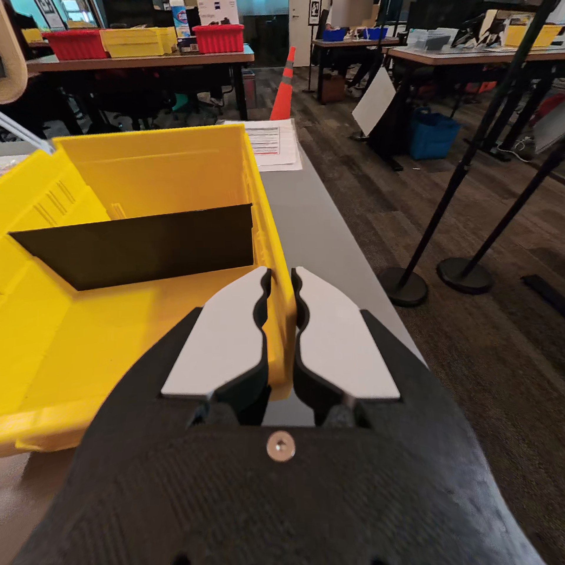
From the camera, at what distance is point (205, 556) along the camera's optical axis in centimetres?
3.7

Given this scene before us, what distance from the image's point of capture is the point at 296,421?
0.164m

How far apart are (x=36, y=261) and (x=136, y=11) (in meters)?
2.778

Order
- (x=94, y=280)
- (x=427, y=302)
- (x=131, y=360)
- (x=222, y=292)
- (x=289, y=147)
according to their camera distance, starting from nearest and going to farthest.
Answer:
1. (x=222, y=292)
2. (x=131, y=360)
3. (x=94, y=280)
4. (x=289, y=147)
5. (x=427, y=302)

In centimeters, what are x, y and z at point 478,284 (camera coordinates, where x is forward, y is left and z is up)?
(114.1, -94.5, -0.8)

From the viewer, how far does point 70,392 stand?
17.8cm

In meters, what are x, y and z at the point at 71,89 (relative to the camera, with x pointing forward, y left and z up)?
(1.353, 1.203, 1.103)

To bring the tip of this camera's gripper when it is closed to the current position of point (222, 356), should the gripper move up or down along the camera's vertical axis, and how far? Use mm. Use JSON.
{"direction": "down", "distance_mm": 31}

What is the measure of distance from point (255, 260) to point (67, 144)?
0.239m

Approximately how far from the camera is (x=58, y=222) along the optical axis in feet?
0.770

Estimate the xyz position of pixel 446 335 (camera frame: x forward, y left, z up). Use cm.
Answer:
(100.1, -69.3, -22.2)

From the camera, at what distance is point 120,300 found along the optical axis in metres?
0.233

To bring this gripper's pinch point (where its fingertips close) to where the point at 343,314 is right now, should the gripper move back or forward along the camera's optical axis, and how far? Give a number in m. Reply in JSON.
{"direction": "back", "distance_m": 0.052}

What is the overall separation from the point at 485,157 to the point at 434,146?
553 millimetres

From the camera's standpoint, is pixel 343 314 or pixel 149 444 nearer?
pixel 149 444

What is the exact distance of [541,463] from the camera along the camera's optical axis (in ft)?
2.333

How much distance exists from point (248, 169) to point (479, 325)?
1227 mm

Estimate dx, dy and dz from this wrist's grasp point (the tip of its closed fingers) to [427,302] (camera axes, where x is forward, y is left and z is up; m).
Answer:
(0.969, -0.681, -0.103)

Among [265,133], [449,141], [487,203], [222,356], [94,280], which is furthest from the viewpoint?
[449,141]

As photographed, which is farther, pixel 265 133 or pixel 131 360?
pixel 265 133

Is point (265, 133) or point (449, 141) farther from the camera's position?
point (449, 141)

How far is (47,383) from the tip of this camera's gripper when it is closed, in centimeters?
20.3

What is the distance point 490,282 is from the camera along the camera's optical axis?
45.15 inches

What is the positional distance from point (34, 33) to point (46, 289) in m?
3.146

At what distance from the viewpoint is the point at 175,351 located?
0.076m

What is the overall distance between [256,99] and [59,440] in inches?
189.80

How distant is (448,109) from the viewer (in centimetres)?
321.2
